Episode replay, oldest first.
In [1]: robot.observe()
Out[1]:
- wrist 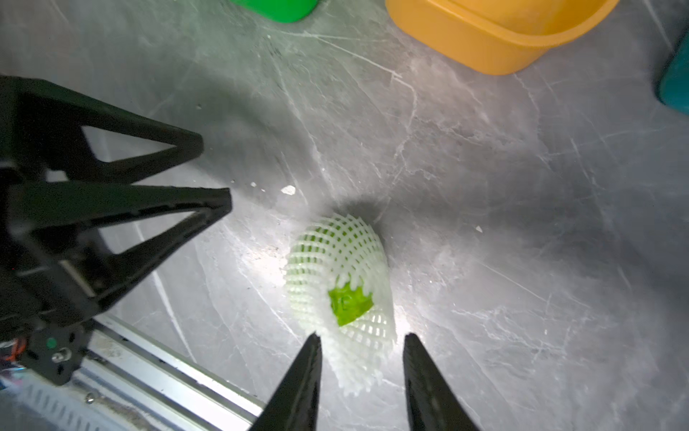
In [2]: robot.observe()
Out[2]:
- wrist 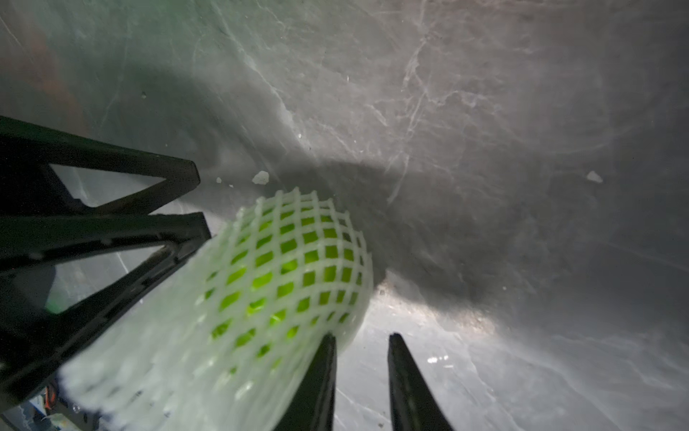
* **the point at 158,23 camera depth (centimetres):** 17.1
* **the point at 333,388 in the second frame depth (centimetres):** 8.0
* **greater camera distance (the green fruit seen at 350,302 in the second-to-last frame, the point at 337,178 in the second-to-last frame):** point at 337,178 in the second-to-last frame
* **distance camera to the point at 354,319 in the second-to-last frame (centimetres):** 16.2
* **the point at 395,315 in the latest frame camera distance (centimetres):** 14.0
